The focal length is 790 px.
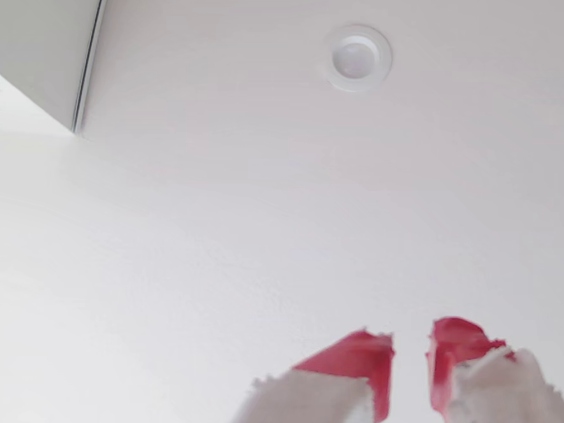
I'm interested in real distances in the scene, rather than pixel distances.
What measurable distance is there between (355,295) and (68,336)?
40.1 centimetres

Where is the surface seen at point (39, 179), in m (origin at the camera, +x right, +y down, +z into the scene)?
(-0.350, -0.043, 1.079)

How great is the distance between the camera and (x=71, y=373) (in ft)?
3.39

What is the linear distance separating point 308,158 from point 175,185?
0.18 meters

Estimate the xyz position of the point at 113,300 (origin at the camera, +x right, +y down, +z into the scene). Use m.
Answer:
(-0.230, 0.121, 1.036)

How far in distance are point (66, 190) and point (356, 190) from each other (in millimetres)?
405

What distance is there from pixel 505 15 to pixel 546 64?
0.09m

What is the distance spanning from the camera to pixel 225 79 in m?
1.04

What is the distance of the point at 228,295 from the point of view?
39.64 inches

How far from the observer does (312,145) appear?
3.317 feet

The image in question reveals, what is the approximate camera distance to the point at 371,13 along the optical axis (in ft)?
3.34

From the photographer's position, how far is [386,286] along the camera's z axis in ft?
3.19

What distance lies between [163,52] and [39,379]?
49.4cm

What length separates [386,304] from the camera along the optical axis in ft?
3.18

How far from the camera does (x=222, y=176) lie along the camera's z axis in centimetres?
102.8

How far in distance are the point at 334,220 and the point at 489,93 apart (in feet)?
0.84

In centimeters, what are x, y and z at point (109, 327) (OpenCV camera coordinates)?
(-23.6, 15.8, 103.2)

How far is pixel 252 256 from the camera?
1007 millimetres
